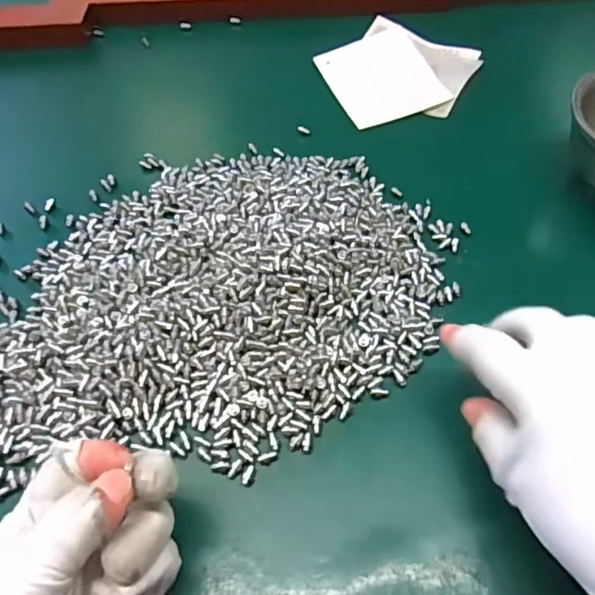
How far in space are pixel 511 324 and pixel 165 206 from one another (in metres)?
0.261

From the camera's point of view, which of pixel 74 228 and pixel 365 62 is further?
pixel 365 62

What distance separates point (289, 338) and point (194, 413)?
0.067 m

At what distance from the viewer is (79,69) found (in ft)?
1.759

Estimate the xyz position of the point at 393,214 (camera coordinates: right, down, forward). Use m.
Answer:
(0.068, -0.059, 0.390)

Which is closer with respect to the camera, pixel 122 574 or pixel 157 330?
pixel 122 574

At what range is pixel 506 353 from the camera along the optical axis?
241mm

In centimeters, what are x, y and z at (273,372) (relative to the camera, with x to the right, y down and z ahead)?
(-1.3, 4.2, 32.3)

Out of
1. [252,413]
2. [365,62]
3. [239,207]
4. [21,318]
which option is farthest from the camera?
[365,62]

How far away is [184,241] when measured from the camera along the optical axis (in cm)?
38.1

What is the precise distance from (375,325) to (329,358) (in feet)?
0.124

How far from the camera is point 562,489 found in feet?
0.676

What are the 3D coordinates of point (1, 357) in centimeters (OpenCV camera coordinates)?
(-17.1, 3.4, 34.2)

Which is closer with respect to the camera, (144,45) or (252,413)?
(252,413)

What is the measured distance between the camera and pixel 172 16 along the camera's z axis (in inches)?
22.27

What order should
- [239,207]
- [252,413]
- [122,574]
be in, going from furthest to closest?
[239,207] → [252,413] → [122,574]

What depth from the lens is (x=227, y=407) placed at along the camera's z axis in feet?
1.021

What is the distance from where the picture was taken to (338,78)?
0.495m

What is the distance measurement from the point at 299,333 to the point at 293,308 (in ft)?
0.051

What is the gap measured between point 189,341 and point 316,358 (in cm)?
7.6

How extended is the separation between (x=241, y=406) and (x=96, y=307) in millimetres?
113

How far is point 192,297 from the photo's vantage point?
0.347 metres

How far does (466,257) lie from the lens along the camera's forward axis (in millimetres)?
368
